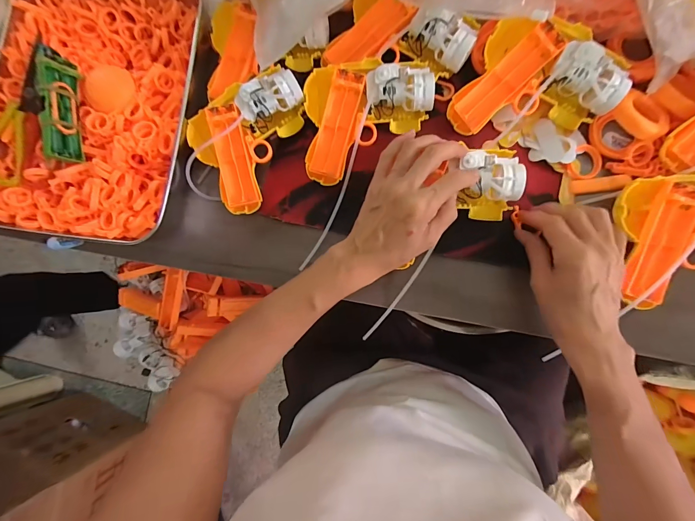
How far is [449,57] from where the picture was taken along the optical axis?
328 millimetres

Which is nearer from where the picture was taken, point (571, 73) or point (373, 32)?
point (571, 73)

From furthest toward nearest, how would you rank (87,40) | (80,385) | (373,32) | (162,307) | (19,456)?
(80,385) > (19,456) > (162,307) > (87,40) > (373,32)

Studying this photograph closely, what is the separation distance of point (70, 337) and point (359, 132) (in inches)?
55.09

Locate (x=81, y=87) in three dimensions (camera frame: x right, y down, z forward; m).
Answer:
(-0.297, -0.194, 0.364)

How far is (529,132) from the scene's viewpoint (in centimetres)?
34.4

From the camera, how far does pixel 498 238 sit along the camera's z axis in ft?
1.108

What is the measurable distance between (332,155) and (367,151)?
38mm

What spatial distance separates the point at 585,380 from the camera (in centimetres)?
27.4

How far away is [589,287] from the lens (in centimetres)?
26.3

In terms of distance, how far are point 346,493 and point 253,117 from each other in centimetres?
35.4

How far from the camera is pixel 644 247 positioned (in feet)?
0.997

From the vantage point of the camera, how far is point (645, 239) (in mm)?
305

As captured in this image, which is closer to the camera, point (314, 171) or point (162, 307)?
point (314, 171)

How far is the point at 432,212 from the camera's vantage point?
278mm

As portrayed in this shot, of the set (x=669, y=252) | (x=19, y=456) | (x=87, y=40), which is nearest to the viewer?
(x=669, y=252)

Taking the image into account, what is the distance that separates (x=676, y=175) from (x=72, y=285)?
157.3cm

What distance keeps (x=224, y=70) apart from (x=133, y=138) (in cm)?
12.8

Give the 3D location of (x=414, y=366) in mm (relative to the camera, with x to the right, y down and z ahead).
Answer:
(88, 139, 428)

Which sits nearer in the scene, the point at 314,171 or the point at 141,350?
the point at 314,171

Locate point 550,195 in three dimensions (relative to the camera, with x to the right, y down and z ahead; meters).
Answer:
(0.211, -0.067, 0.339)

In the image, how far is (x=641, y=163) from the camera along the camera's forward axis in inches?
12.79

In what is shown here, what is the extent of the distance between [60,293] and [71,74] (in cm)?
110.8
